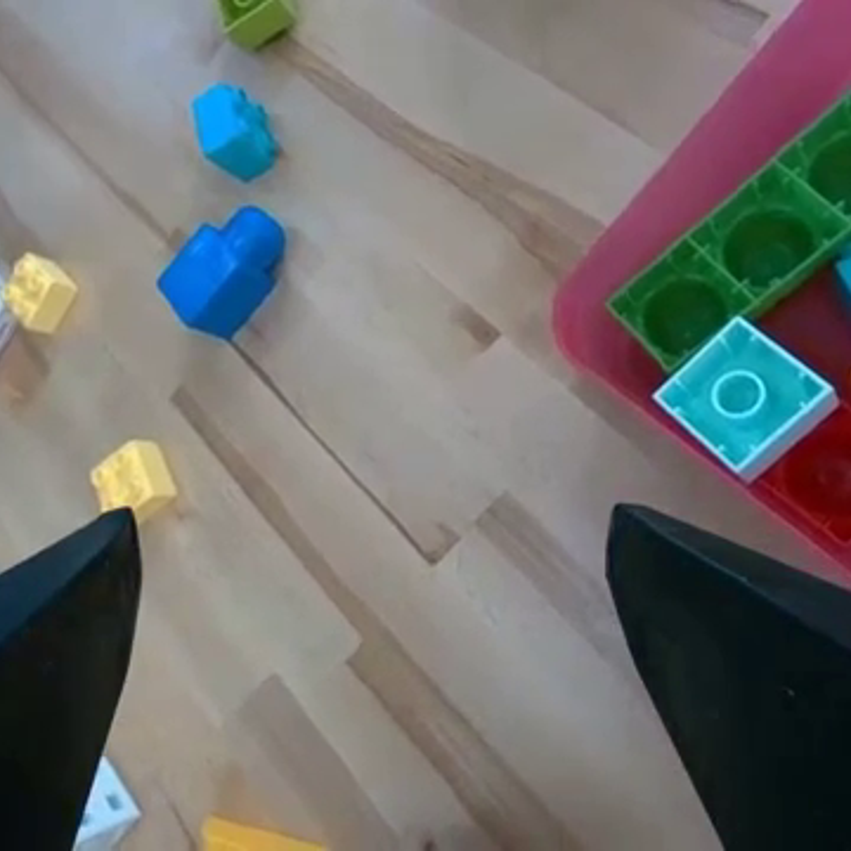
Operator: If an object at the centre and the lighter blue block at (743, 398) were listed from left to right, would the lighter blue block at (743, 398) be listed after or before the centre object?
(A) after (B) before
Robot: (A)
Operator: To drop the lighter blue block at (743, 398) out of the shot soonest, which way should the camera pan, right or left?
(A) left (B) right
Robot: (A)
